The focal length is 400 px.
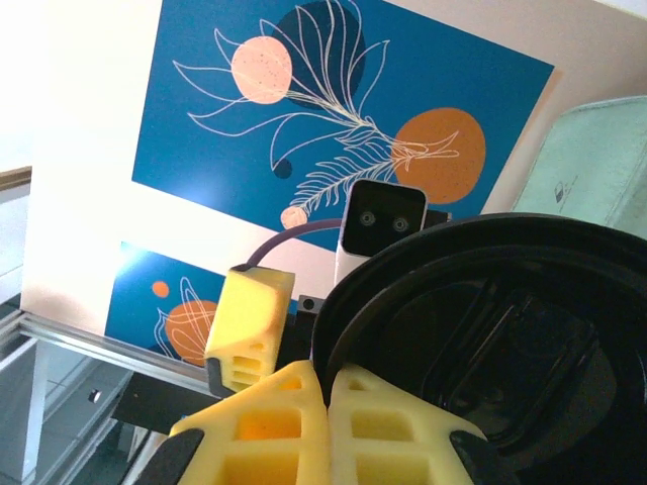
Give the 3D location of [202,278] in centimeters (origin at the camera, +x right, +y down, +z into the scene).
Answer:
(-23.4, 7.1, 78.2)

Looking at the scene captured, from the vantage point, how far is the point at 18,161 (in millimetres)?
2180

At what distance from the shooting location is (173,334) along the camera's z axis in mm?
838

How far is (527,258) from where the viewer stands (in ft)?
0.237

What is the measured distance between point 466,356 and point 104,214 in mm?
801

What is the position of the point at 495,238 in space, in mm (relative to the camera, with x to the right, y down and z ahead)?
(32, -1, 72)

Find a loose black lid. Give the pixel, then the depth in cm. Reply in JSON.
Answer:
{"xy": [505, 354], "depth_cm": 8.9}

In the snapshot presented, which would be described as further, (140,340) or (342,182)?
(140,340)

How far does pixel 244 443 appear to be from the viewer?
61 millimetres

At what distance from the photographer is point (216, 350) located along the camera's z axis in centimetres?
14.2

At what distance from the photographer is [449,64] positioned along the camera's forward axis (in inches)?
24.39

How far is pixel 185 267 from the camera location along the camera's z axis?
30.59 inches

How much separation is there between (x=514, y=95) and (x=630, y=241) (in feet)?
2.162

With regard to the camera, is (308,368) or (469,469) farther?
(308,368)

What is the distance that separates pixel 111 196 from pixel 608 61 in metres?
0.862

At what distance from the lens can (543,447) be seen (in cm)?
9.3

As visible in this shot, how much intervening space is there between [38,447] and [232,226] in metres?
4.930

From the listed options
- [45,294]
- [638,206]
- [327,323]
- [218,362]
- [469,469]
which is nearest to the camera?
[469,469]
